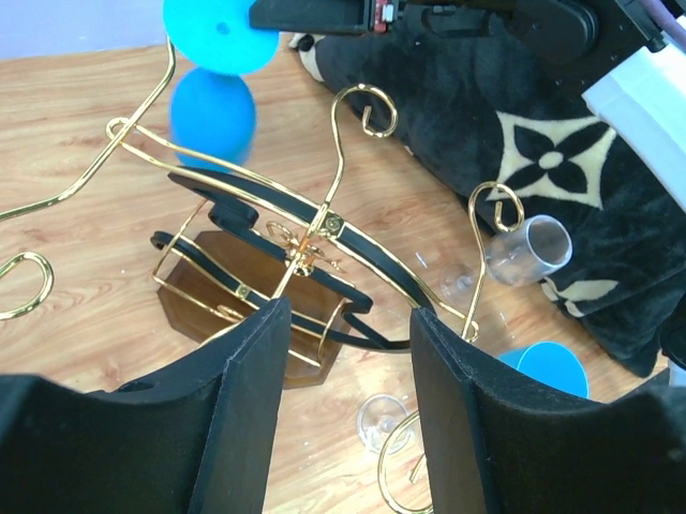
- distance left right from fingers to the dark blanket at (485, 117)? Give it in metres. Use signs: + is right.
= 0.15
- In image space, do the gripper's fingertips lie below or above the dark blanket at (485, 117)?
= Below
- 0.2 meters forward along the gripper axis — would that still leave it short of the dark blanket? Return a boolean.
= True
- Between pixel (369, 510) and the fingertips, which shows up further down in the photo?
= Pixel (369, 510)
